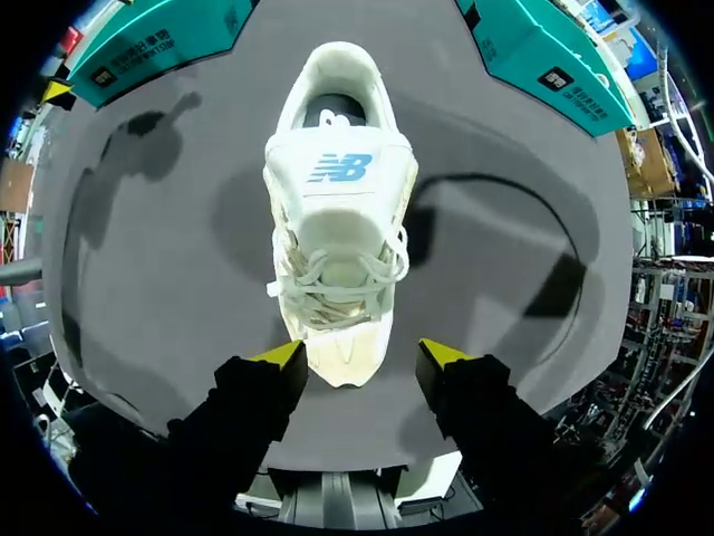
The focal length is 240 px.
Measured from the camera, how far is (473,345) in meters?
0.260

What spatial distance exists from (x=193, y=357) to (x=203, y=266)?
118mm

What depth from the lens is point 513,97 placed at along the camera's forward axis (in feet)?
0.862

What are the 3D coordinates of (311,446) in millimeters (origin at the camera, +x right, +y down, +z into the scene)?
(-67, 252, 236)

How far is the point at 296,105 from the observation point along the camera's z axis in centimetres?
14.9

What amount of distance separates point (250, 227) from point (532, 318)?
389 mm

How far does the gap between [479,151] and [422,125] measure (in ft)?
0.268

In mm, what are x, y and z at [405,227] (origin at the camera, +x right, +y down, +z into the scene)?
(46, -31, 245)

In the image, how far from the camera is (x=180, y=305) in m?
0.214

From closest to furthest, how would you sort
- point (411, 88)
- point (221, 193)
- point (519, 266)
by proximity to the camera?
point (221, 193) → point (411, 88) → point (519, 266)

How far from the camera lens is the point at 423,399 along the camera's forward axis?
0.828 feet

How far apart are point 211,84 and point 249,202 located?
0.199 meters

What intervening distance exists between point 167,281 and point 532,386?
0.563m

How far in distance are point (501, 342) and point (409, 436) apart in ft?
0.591

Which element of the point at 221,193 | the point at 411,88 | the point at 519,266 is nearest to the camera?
the point at 221,193

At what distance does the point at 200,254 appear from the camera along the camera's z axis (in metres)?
0.217

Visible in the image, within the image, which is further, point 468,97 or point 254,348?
point 468,97

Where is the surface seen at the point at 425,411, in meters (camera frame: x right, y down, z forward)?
(0.083, 0.202, 0.254)

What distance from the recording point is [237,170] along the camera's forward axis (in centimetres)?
22.0

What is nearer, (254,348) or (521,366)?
(254,348)

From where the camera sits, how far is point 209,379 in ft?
0.718

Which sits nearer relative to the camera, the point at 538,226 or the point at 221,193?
the point at 221,193

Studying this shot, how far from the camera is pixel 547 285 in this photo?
0.276 meters
